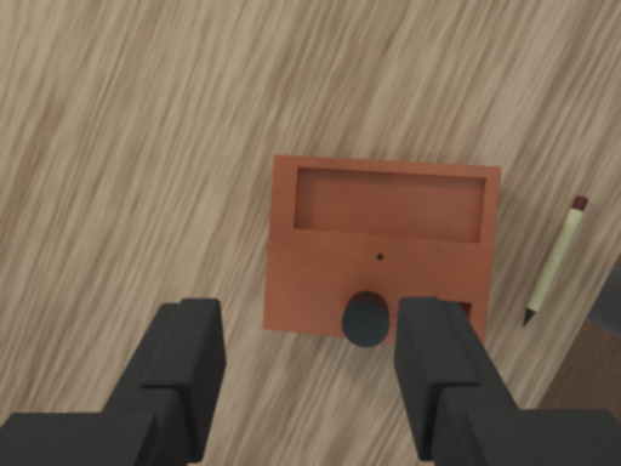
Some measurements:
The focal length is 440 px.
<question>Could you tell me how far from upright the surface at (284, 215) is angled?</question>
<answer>~90°.</answer>
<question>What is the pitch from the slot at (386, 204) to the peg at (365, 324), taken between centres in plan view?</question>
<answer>~0.07 m.</answer>
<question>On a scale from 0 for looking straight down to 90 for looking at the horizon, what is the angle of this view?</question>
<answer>~10°.</answer>
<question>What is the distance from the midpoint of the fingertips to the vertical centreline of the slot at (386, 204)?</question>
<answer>~0.04 m.</answer>
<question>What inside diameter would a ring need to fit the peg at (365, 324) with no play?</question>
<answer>~0.03 m.</answer>
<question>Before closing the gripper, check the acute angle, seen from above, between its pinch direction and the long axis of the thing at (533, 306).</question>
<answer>~68°.</answer>
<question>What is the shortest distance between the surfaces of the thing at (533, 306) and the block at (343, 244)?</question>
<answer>~0.04 m.</answer>
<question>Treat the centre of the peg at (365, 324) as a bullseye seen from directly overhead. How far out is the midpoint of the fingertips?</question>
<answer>~0.04 m.</answer>
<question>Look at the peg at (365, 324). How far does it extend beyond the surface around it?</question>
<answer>~0.03 m.</answer>
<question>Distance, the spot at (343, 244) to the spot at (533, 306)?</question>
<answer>~0.15 m.</answer>
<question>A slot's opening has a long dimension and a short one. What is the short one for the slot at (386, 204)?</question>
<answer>~0.04 m.</answer>
